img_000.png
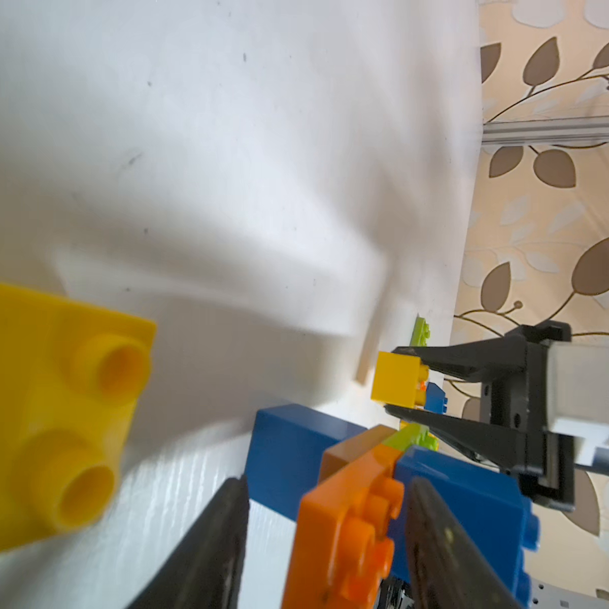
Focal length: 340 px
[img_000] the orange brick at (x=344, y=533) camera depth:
72 millimetres
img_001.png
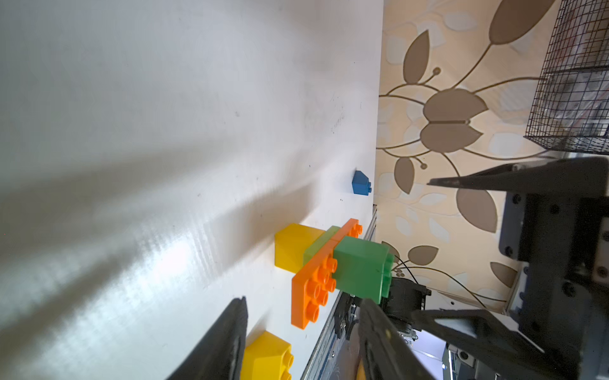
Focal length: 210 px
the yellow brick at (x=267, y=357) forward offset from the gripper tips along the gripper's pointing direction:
33 millimetres
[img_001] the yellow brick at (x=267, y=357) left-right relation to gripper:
left
